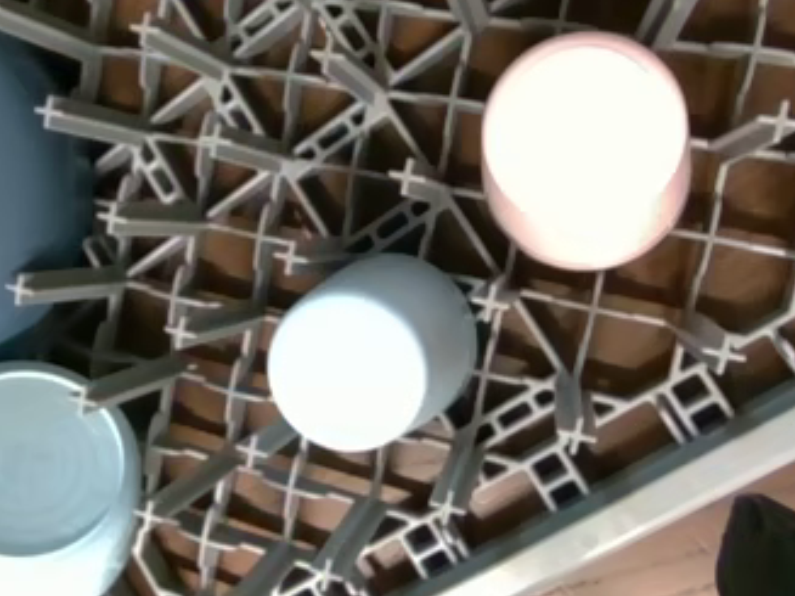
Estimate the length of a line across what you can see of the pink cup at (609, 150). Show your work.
Physical size ≈ 5.8 cm
Endpoints: (482, 150), (689, 150)
Apparent size = 689 - 482 = 207 px
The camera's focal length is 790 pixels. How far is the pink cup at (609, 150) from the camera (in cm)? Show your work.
Distance = focal length * physical size / apparent size = 790 * 5.8 / 207 = 22.1 cm
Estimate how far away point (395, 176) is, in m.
0.328
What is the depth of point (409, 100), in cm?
35.3
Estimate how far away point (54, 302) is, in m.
0.375
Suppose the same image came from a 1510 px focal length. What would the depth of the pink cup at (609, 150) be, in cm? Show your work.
Distance = focal length * physical size / apparent size = 1510 * 5.8 / 207 = 42.3 cm
